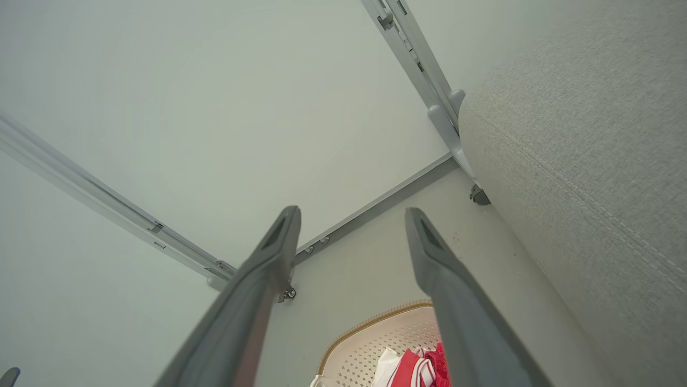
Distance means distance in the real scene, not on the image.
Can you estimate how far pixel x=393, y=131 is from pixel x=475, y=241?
367 mm or so.
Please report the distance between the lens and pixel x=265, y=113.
Close to 736 mm.
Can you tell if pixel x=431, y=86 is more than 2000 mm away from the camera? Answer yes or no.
no
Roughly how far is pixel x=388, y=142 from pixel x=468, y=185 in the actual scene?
Around 265 mm, point to point.
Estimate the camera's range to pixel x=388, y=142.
That's 786 mm.
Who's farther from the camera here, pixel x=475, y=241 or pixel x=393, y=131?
That would be pixel x=393, y=131.
